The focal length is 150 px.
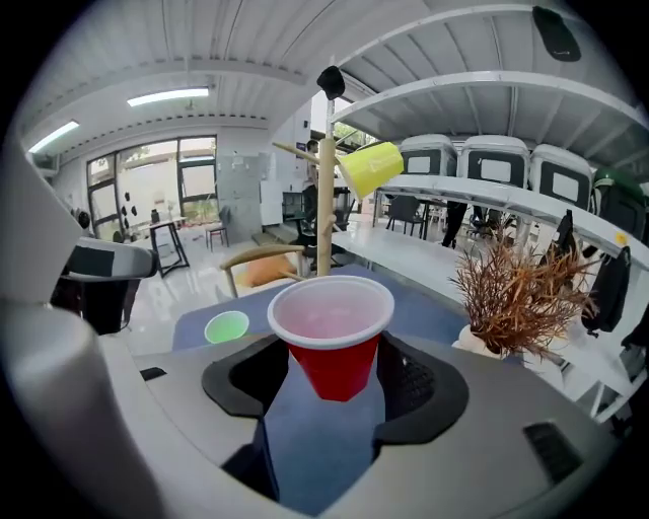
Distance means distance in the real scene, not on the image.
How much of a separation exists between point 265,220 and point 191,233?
174.6cm

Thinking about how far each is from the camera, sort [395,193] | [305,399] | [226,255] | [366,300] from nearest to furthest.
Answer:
1. [366,300]
2. [305,399]
3. [395,193]
4. [226,255]

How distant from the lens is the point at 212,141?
98.66 inches

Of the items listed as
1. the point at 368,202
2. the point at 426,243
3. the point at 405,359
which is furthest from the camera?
the point at 368,202

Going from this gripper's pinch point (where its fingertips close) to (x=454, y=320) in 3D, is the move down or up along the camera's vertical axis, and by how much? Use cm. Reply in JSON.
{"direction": "down", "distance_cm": 11.1}

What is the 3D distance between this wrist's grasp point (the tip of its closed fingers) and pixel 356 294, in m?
0.036

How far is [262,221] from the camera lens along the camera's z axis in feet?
11.367

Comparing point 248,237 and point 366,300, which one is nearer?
point 366,300

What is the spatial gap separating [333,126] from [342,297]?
1.087 metres

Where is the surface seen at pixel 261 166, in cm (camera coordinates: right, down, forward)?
(-164.5, -211.8, 306.6)

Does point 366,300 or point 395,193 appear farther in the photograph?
point 395,193

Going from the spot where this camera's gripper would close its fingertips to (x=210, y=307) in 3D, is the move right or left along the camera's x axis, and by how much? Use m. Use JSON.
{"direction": "left", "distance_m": 0.310}

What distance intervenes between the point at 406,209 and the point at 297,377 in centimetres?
204.4

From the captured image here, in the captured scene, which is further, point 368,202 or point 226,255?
point 368,202

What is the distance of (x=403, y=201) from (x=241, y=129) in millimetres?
3751

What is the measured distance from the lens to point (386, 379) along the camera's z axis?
8.5 cm

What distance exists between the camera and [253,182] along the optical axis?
3058 mm

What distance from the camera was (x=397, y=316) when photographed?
0.349 metres

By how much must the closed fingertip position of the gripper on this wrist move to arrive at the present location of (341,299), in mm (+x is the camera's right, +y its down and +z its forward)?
(14, -21, 10)

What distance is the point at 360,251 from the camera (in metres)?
0.852

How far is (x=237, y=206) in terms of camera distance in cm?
297.9

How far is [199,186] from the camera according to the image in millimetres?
2723

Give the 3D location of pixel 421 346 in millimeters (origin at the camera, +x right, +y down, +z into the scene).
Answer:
(52, 51, 74)

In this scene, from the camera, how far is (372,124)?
80.2 cm

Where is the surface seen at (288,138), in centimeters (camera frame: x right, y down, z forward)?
(-112.3, -308.5, 328.6)

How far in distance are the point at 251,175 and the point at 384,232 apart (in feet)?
10.846

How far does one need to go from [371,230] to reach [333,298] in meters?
1.210
